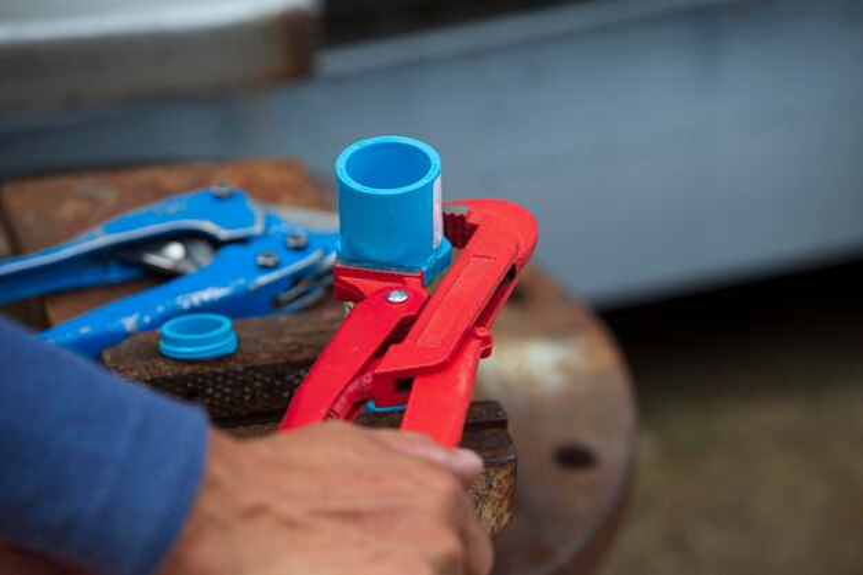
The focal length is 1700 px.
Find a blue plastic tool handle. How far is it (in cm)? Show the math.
Location: (204, 290)
Endpoints: (44, 339), (337, 237)
Apparent size = √((337 - 44)² + (339 - 237)²) = 310 px
Real size ≈ 13.4 cm
Depth = focal length · real size / apparent size = 1700 · 13.4 / 310 = 73.5 cm
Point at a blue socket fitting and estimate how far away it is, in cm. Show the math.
Location: (392, 206)
Endpoints: (375, 137), (426, 284)
Apparent size = √((426 - 375)² + (284 - 137)²) = 156 px
Real size ≈ 5.8 cm
Depth = focal length · real size / apparent size = 1700 · 5.8 / 156 = 63.2 cm
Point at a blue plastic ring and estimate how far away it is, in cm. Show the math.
Location: (197, 337)
Endpoints: (159, 339), (236, 334)
Apparent size = √((236 - 159)² + (339 - 334)²) = 77 px
Real size ≈ 3.1 cm
Depth = focal length · real size / apparent size = 1700 · 3.1 / 77 = 68.4 cm
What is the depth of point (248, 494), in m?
0.52
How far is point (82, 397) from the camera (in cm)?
51.2
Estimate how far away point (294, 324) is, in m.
0.71
